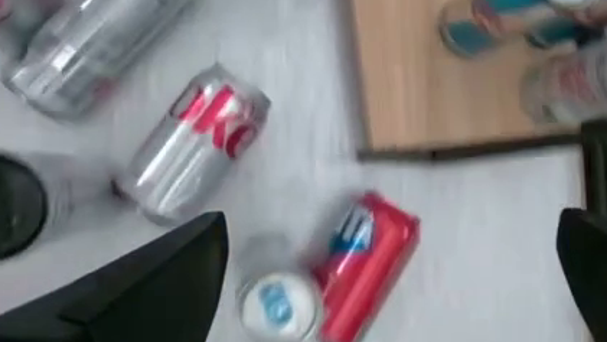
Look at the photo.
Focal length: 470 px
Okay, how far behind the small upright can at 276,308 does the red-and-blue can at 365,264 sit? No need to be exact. 77 mm
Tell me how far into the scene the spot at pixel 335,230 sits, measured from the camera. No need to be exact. 424 mm
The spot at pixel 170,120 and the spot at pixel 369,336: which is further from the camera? the spot at pixel 369,336
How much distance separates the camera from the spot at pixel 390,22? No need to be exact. 382 mm
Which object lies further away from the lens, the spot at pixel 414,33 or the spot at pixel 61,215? the spot at pixel 414,33
